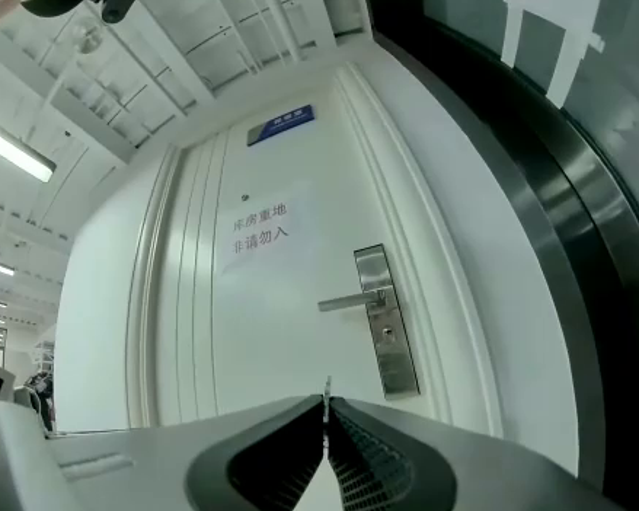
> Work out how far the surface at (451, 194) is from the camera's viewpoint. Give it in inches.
It's roughly 18 in from the lens.
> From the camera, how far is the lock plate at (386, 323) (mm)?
420 mm or so.
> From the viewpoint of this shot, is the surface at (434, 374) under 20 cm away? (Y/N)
N
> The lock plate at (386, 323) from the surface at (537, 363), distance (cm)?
Around 31 cm, point to point.
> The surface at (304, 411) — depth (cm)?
It's about 8 cm away.
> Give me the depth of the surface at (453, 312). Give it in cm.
The surface at (453, 312) sits about 35 cm away.
